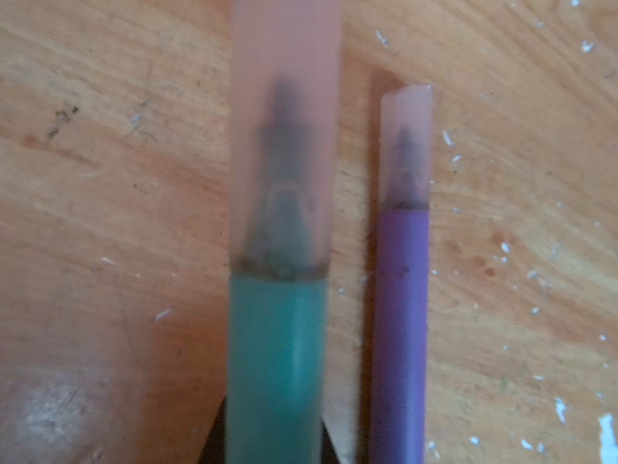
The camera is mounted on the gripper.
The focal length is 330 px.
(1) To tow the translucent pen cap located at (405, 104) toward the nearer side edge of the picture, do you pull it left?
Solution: no
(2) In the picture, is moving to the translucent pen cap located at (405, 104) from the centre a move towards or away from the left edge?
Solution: away from
